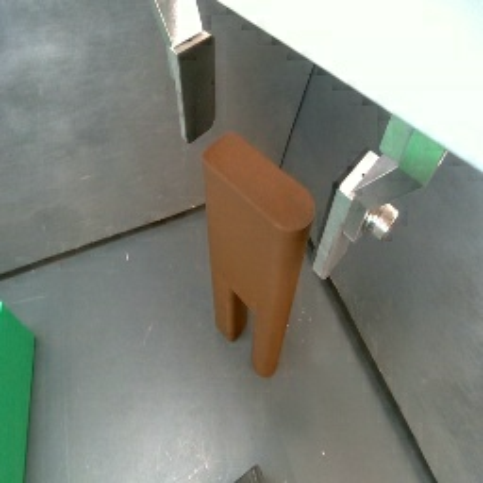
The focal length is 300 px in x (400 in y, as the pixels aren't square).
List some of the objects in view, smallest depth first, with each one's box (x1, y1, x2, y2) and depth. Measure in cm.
green block: [379, 115, 445, 187], 9.1 cm
brown two-legged block: [204, 134, 315, 377], 14.0 cm

